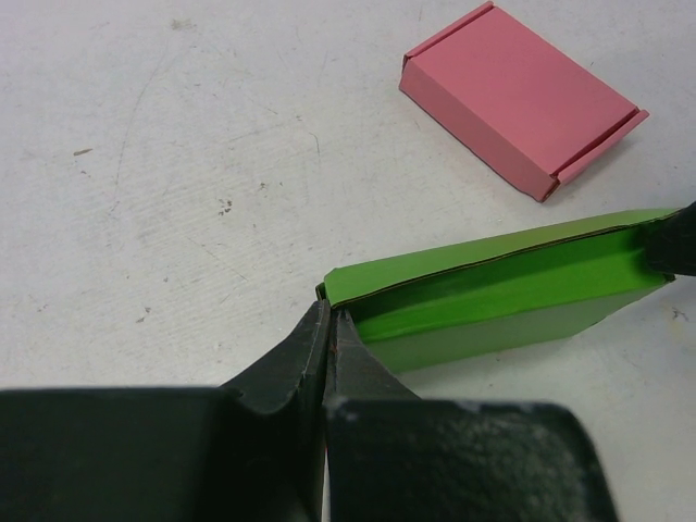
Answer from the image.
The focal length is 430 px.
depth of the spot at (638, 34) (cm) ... 31.3
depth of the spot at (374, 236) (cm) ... 25.3
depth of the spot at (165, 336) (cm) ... 23.2
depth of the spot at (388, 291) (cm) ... 15.4
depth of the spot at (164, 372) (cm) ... 22.5
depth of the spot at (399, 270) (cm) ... 15.2
